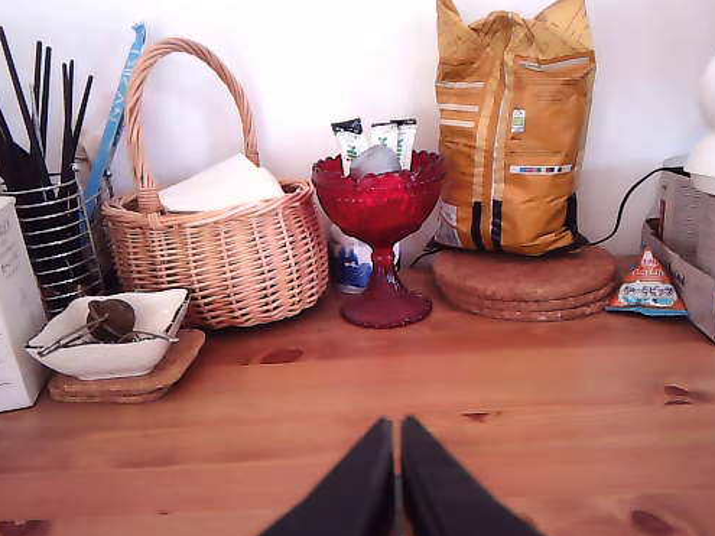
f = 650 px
What's the distance to the white dish near (111, 335) from the camera position in metres?
0.522 m
please estimate depth for the yellow bag near (510, 129)
Report lengths in metres.
0.615 m
I want the one farther from the camera, the surface at (698, 239) or the surface at (405, 6).
the surface at (405, 6)
Less than 0.2 m from the camera: is that where the surface at (689, 210) is?
no
